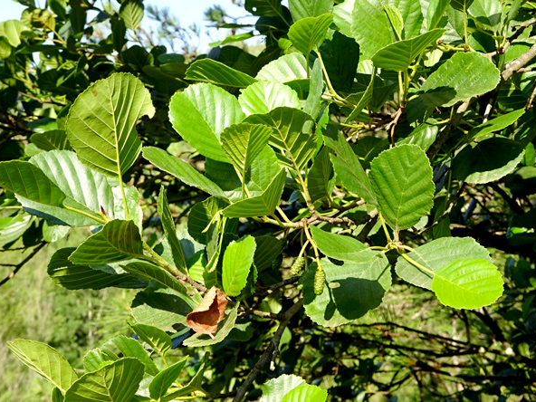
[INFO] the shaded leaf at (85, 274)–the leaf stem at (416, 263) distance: 0.247 meters
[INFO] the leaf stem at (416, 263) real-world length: 0.030 meters
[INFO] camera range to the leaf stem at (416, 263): 0.467 meters
